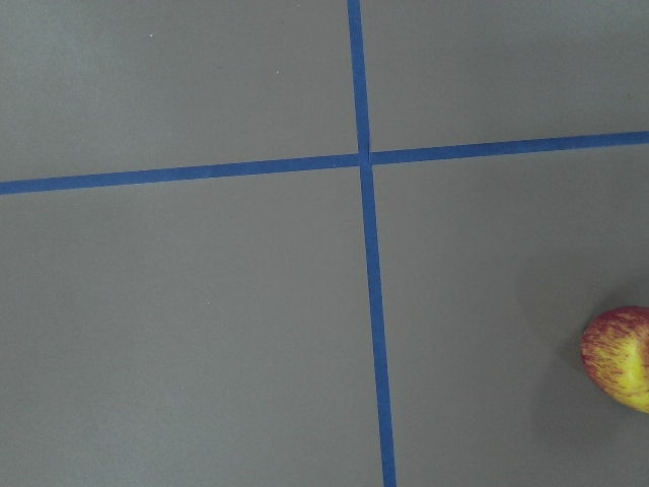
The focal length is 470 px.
From the camera, how far is the spot at pixel <171, 291>?
37.3 cm.
From the camera, how far is the spot at pixel <586, 67>?
36.2 cm.
How far from the spot at pixel <427, 212> is the spot at pixel <150, 24>?
26.5 cm.
